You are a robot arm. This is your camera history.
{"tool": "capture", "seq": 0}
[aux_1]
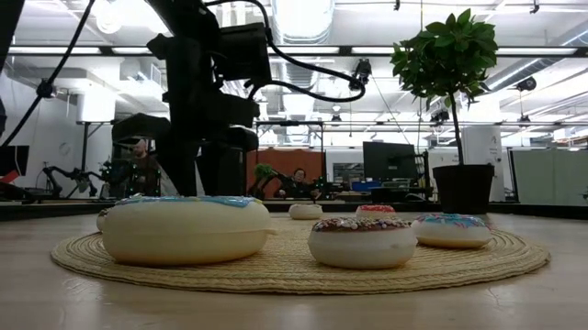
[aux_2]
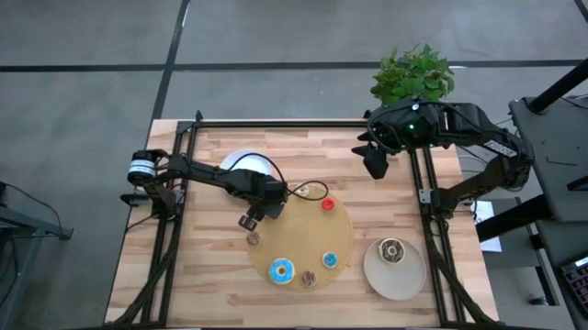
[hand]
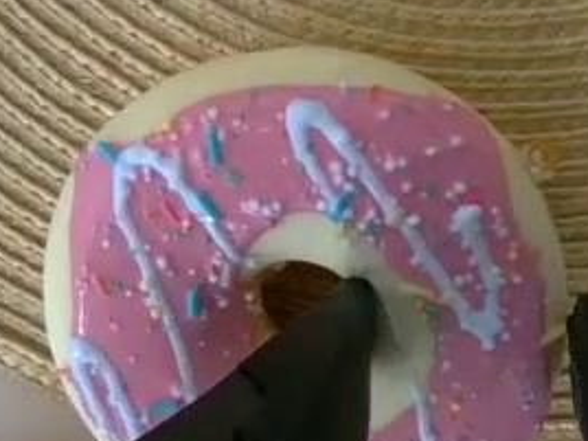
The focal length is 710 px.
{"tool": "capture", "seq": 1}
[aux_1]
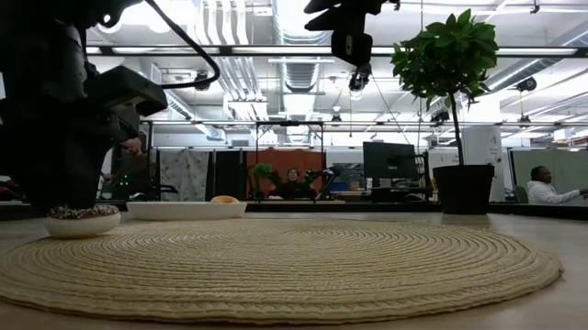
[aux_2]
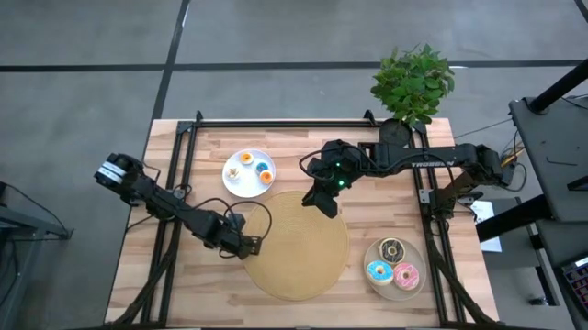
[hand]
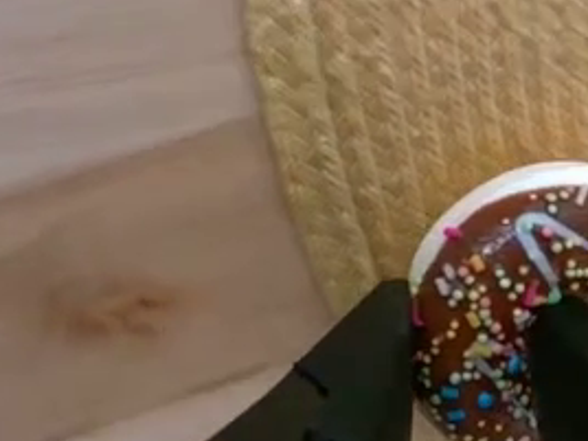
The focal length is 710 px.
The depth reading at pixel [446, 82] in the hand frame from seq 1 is 10.1cm.
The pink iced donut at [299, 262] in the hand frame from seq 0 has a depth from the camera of 10.8cm.
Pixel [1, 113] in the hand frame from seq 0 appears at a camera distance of 13.9cm.
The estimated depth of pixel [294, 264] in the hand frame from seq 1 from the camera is 11.0cm.
